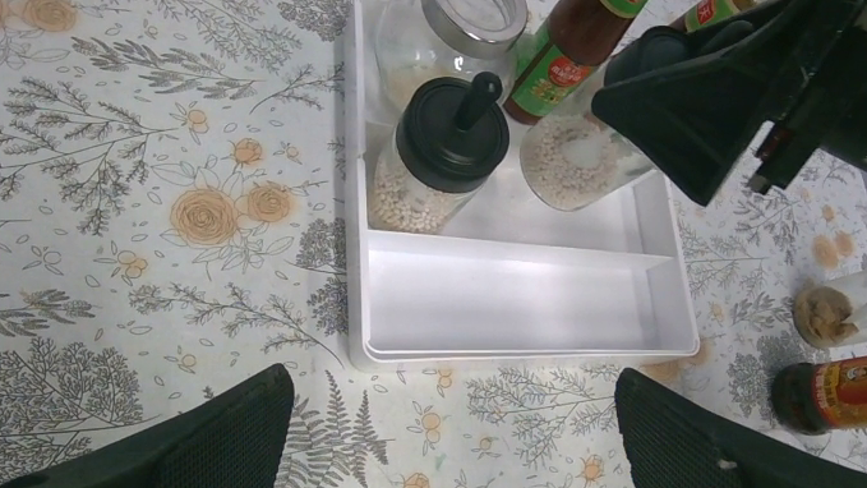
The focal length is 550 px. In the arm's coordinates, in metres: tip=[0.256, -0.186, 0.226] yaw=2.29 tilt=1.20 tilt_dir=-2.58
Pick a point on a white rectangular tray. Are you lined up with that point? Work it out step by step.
White rectangular tray: at (520, 295)
Spot straight below the gripper: (321, 431)
Gap right in the picture ≈ 0.142 m
Gap up in the picture ≈ 0.107 m
Picture right, in the arm's axes = (cos(yaw), sin(yaw)) = (cos(2.29), sin(2.29)) = (-0.659, 0.752)
Picture up, in the arm's axes = (-sin(yaw), cos(yaw)) = (-0.752, -0.659)
Move = gap right * picture right + gap up * picture up = 0.142 * (-0.659, 0.752) + 0.107 * (-0.752, -0.659) = (-0.174, 0.036) m
Goal = tip + move = (0.256, -0.186) + (-0.174, 0.036) = (0.082, -0.150) m
Distance to move = sqrt((-0.174)^2 + 0.036^2) = 0.178 m
Lined up (within 0.02 m)? 0.178 >= 0.02, so no
